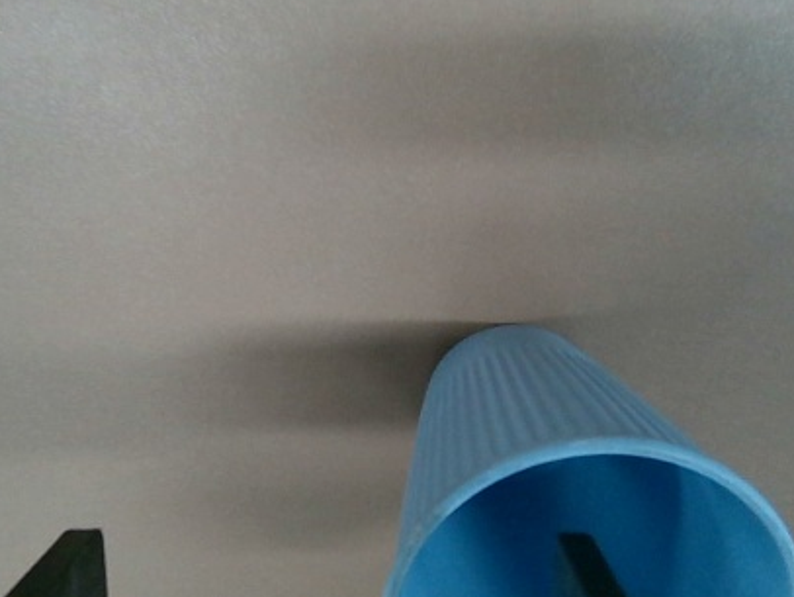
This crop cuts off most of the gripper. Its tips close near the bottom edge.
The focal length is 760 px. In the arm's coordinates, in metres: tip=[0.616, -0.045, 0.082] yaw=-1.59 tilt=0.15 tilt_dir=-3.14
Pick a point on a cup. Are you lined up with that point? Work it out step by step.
Cup: pixel (536, 449)
Going straight down, the gripper lands at: (342, 417)
Gap right in the picture ≈ 0.039 m
Gap up in the picture ≈ 0.041 m (measured in the arm's xy plane; from this camera angle, the point appears below the landing spot)
Picture right, in the arm's axes = (cos(yaw), sin(yaw)) = (cos(-1.59), sin(-1.59)) = (-0.019, -1.000)
Picture up, in the arm's axes = (-sin(yaw), cos(yaw)) = (1.000, -0.019)
Move = gap right × picture right + gap up × picture up = 0.039 × (-0.019, -1.000) + 0.041 × (1.000, -0.019) = (0.040, -0.040) m
Goal = tip + move = (0.616, -0.045) + (0.040, -0.040) = (0.656, -0.085) m
Distance to move = √(0.040² + (-0.040)²) = 0.057 m
Lined up (within 0.02 m)? 0.057 ≥ 0.02, so no
